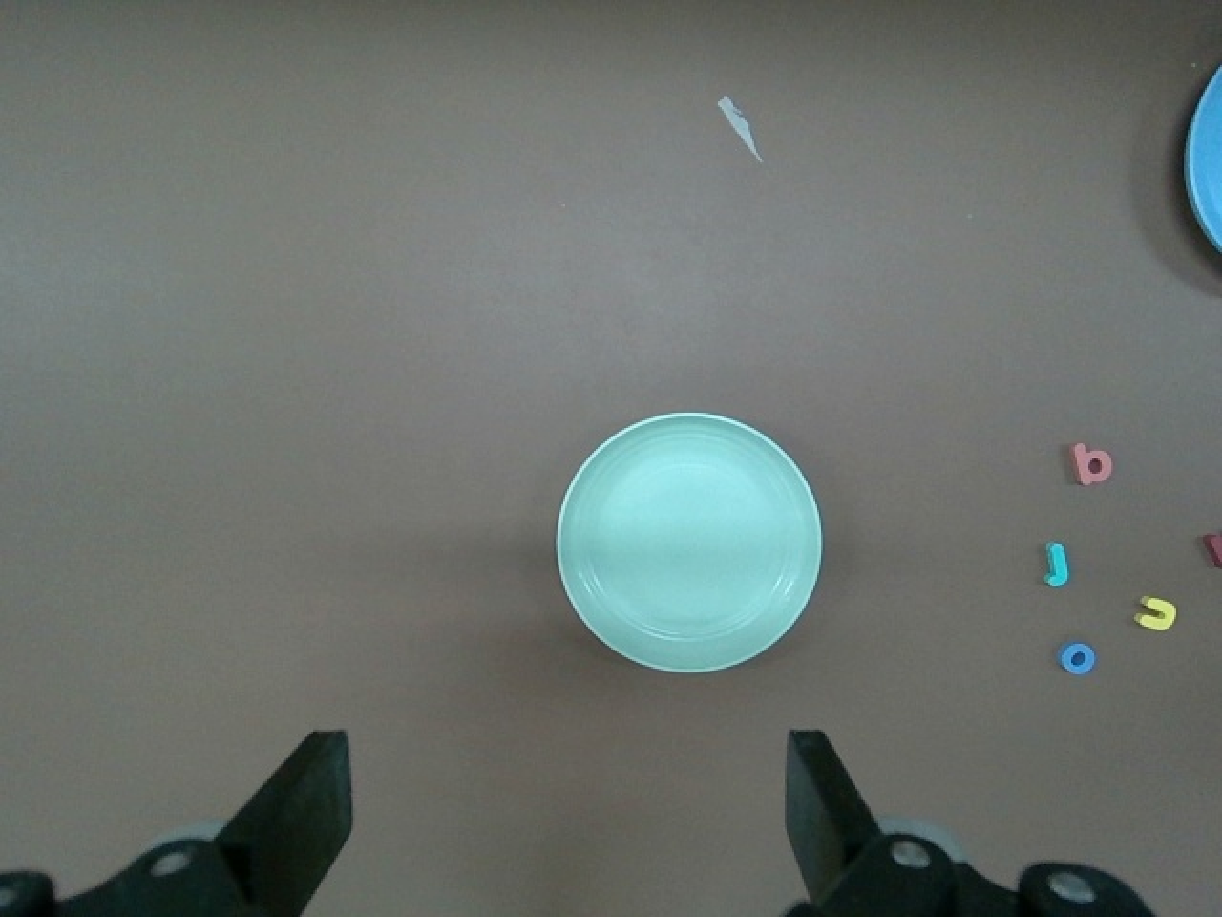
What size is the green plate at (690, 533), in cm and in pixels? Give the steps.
Real size: about 19.5 cm
Edge pixels: (558, 542), (820, 542)
Apparent size = 820 - 558 = 262 px
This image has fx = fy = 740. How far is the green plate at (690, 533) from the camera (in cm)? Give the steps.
Depth = focal length * real size / apparent size = 740 * 19.5 / 262 = 55.1 cm
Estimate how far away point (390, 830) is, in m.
0.61
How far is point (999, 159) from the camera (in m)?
0.54
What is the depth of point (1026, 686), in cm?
58.0
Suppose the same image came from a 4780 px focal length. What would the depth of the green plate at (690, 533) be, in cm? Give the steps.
Depth = focal length * real size / apparent size = 4780 * 19.5 / 262 = 355.8 cm
